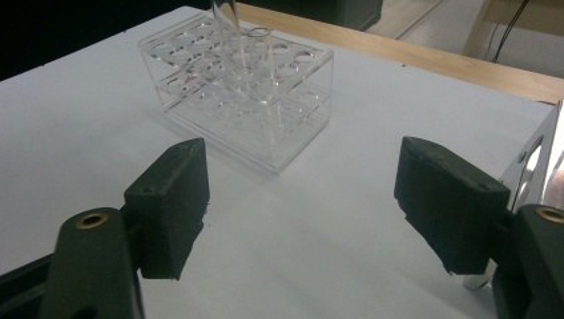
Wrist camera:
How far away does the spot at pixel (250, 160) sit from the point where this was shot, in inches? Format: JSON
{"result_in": 9.9}
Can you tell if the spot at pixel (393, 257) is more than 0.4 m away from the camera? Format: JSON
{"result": false}
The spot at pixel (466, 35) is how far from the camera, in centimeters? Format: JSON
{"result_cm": 186.9}
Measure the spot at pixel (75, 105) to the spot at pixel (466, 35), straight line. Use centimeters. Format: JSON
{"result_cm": 223.8}
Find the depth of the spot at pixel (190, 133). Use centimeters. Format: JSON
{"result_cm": 27.9}
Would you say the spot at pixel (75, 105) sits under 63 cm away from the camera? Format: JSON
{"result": true}
